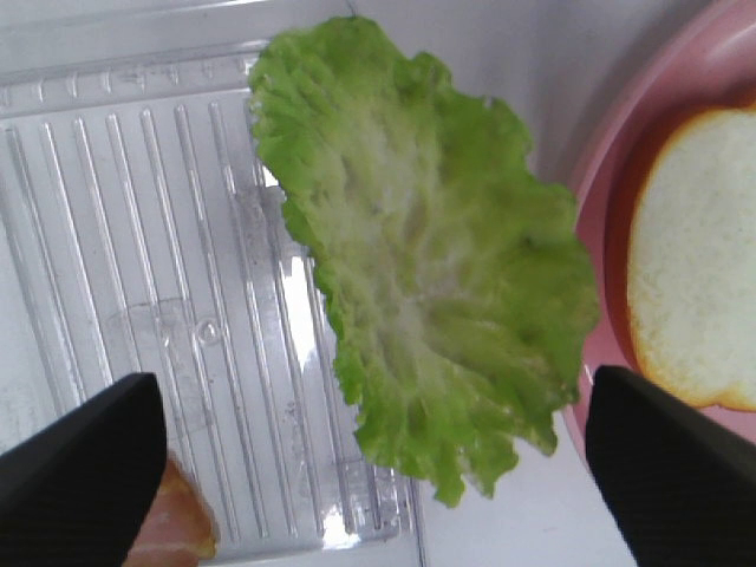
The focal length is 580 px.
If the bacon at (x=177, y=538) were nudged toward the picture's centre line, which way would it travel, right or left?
right

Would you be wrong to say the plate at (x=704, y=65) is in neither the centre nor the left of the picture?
no

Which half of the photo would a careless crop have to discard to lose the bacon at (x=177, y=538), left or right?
left

